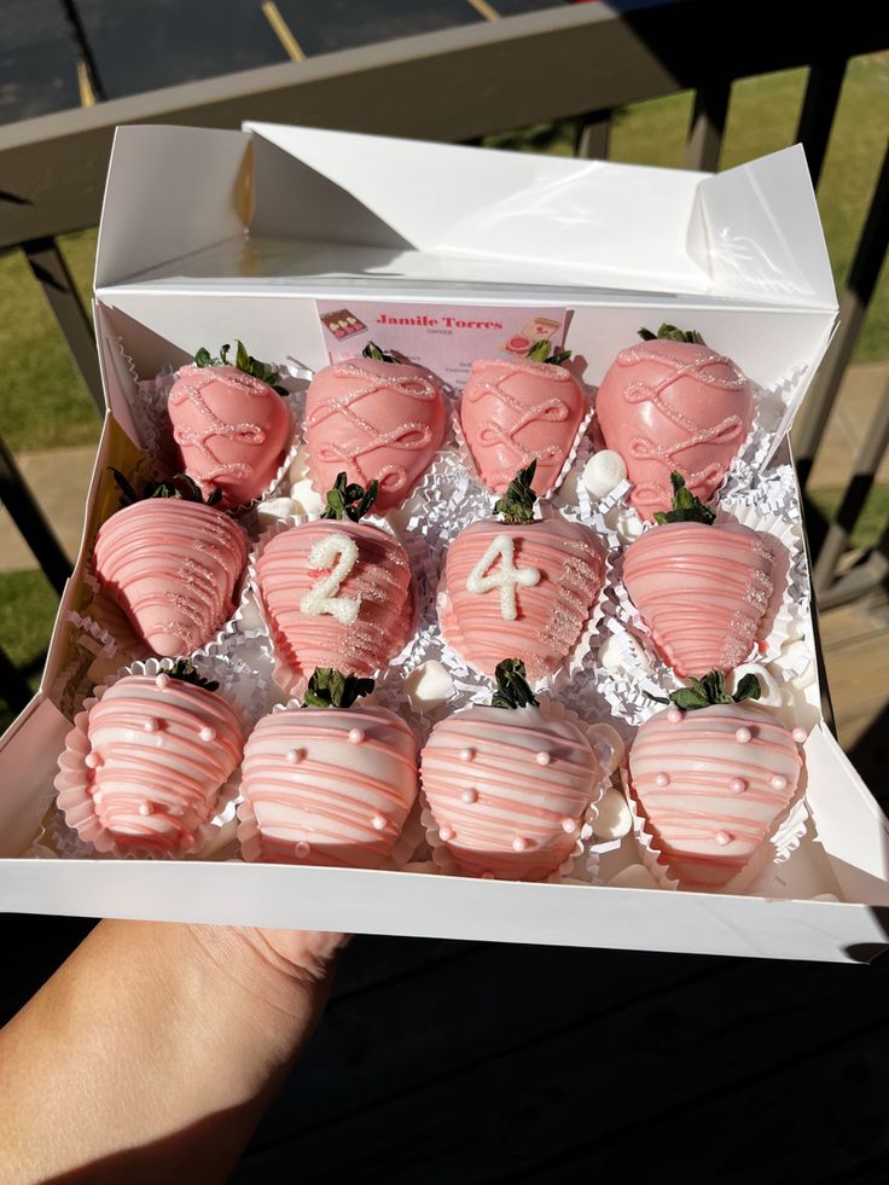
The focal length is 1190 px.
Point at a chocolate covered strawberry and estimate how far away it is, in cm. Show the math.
Position in the image: (519, 585)
Opposite edges: (486, 674), (534, 464)
Size in the image = √((534 − 486)² + (674 − 464)²) = 215 px
True size ≈ 6.1 cm
Depth = focal length × true size / size in the image = 1190 × 6.1 / 215 = 33.8 cm
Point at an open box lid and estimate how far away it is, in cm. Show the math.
Position in the image: (446, 220)
Opposite edges: (108, 202), (820, 238)
Size in the image = √((820 − 108)² + (238 − 202)²) = 713 px
True size ≈ 24.3 cm
Depth = focal length × true size / size in the image = 1190 × 24.3 / 713 = 40.6 cm
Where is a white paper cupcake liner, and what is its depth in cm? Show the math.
Position in the image: (79, 771)
Opposite edges: (69, 824), (253, 691)
Size in the image = √((253 − 69)² + (824 − 691)²) = 227 px
True size ≈ 6.0 cm
Depth = focal length × true size / size in the image = 1190 × 6.0 / 227 = 31.5 cm
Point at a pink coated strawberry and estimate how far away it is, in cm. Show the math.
Position in the image: (510, 783)
Opposite edges: (503, 662), (515, 879)
Size in the image = √((515 − 503)² + (879 − 662)²) = 217 px
True size ≈ 5.6 cm
Depth = focal length × true size / size in the image = 1190 × 5.6 / 217 = 30.7 cm
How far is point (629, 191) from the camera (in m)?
0.407
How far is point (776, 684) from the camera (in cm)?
33.8
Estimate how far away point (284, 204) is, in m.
0.419
